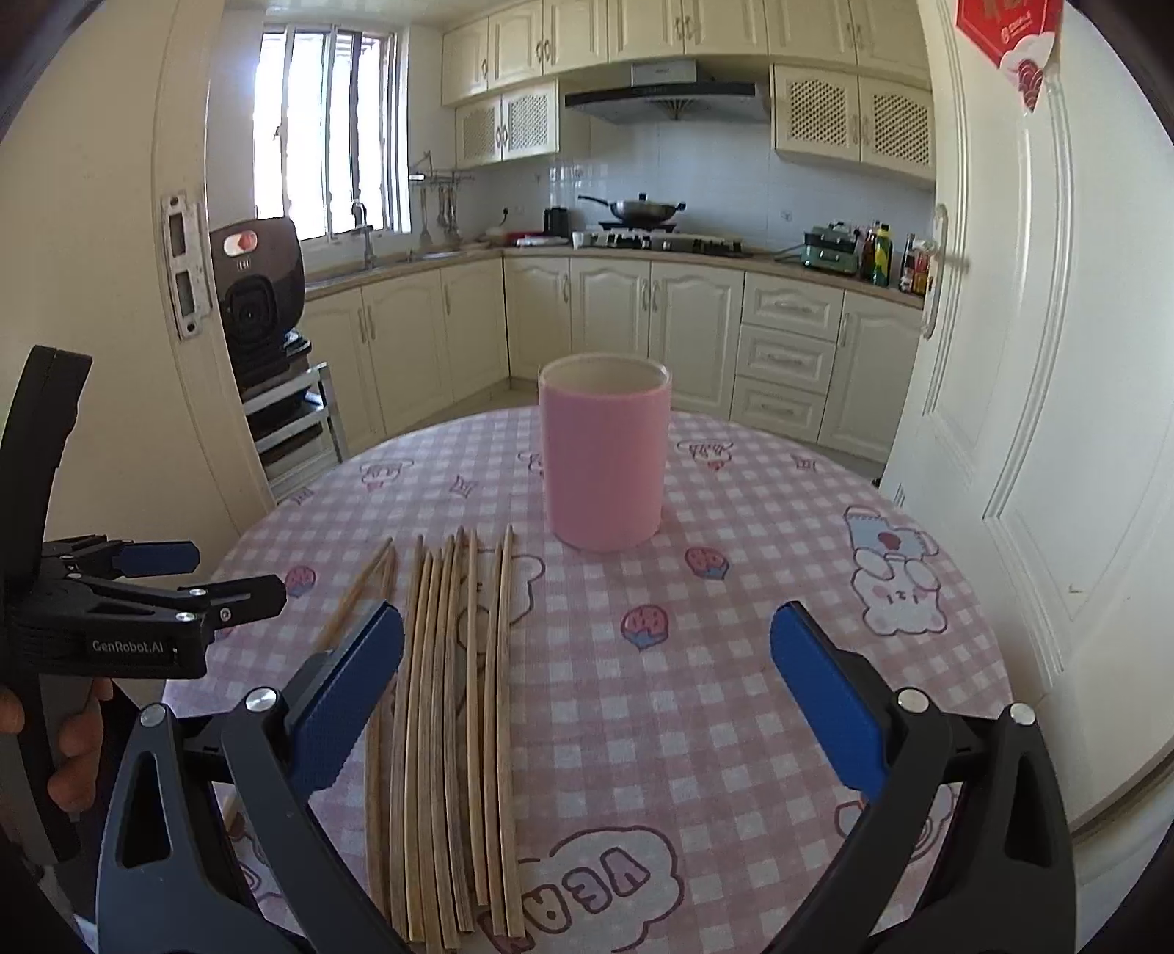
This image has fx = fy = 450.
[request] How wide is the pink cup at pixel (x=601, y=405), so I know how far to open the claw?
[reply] approximately 7.4 cm
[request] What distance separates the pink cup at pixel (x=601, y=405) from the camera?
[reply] approximately 23.6 cm
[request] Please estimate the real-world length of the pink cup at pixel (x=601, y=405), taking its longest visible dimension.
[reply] approximately 12.9 cm
